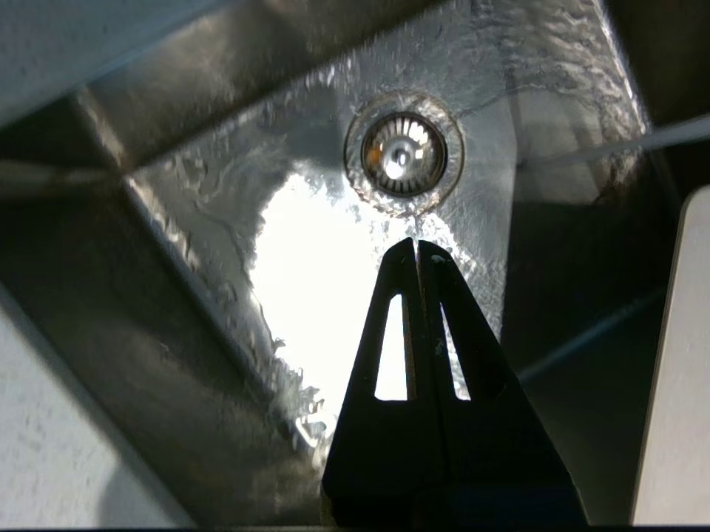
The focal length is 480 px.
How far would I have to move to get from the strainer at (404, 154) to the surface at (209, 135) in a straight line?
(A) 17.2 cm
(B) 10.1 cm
A
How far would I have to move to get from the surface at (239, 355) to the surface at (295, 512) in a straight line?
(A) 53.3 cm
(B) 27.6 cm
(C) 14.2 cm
C
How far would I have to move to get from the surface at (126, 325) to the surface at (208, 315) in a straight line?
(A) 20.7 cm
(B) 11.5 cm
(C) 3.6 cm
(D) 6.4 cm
B
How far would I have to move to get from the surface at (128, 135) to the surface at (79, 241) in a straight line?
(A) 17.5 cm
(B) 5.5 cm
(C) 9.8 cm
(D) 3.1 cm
C
